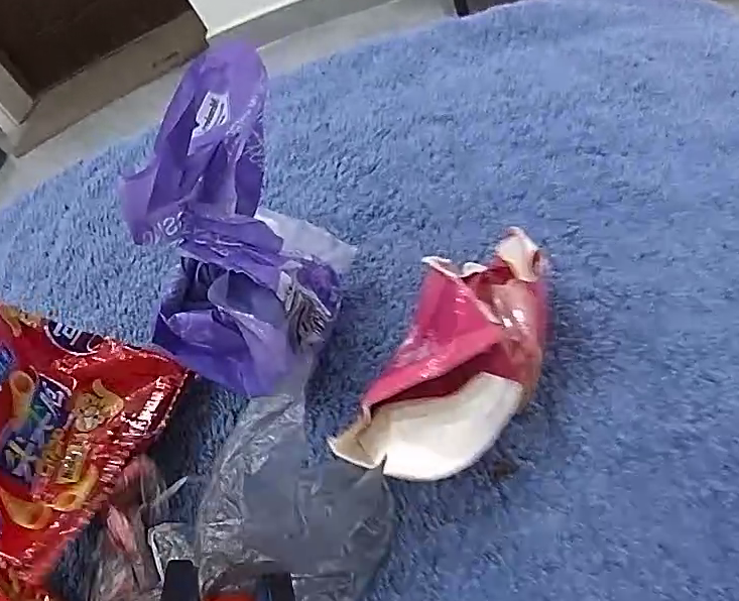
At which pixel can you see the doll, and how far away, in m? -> No doll visible
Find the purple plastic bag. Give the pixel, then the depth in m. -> <222, 258>, 0.145 m
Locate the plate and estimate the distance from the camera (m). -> Not in the image
